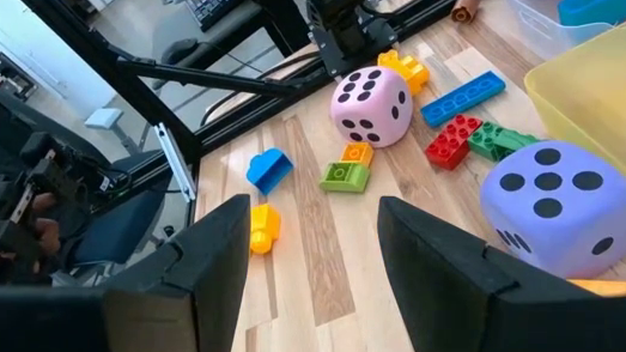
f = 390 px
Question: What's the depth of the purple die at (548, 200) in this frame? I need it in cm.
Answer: 27.6

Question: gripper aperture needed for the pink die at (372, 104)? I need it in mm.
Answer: 107

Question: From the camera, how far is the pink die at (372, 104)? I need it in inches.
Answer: 18.5

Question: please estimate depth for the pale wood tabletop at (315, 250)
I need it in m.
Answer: 0.461

